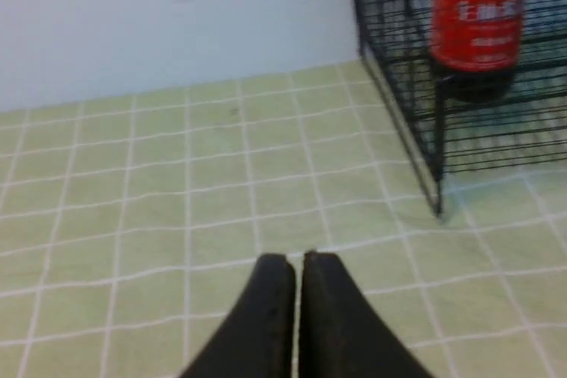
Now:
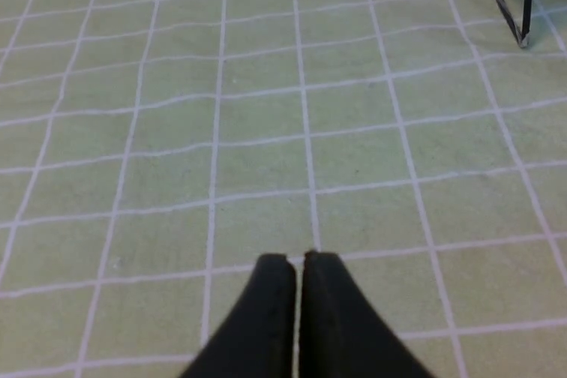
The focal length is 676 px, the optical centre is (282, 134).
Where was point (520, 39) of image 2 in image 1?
[436, 215]
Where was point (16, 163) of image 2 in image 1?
[9, 336]
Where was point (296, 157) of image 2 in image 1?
hidden
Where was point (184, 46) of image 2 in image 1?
[155, 216]
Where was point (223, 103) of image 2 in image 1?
[192, 275]
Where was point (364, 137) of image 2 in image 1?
hidden
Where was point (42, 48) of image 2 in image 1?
[26, 216]
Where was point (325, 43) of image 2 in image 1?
[278, 215]
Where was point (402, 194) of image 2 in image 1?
hidden
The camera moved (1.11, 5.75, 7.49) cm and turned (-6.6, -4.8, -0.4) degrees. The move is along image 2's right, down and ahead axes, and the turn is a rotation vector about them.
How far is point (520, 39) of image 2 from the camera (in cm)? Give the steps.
Match in image 1: (436, 215)
Lens distortion: small
With the camera's turn undone = (436, 215) rotated by (6.6, 4.8, 0.4) degrees = (495, 139)
Shift in y = 139 - 39 = 100 px
Pixels from centre = 139 - 134 = 5 px
Depth = (focal length × move down - pixels from centre × move ahead) / shift = (676 × 5.75 - 5 × 7.49) / 100 = (3887 - 37.45) / 100 = 3849.55 / 100 = 38.5 cm
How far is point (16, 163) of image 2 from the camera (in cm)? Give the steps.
Match in image 1: (9, 336)
Lens distortion: small
With the camera's turn undone = (9, 336) rotated by (6.6, 4.8, 0.4) degrees = (78, 247)
Shift in y = 247 - 163 = 84 px
Pixels from centre = 247 - 134 = 113 px
Depth = (focal length × move down - pixels from centre × move ahead) / shift = (676 × 5.75 - 113 × 7.49) / 84 = (3887 - 846.37) / 84 = 3040.63 / 84 = 36.2 cm
